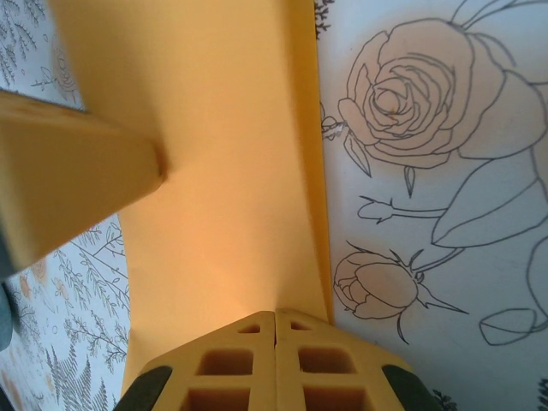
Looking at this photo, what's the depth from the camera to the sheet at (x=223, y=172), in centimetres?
9.0 cm.

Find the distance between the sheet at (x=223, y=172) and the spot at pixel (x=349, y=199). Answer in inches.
1.4 in.

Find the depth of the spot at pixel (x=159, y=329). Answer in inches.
5.3 in.

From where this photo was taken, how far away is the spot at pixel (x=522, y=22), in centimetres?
5.0 cm.

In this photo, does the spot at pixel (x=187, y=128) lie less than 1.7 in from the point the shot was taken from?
No.

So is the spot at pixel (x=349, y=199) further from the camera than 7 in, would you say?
No.

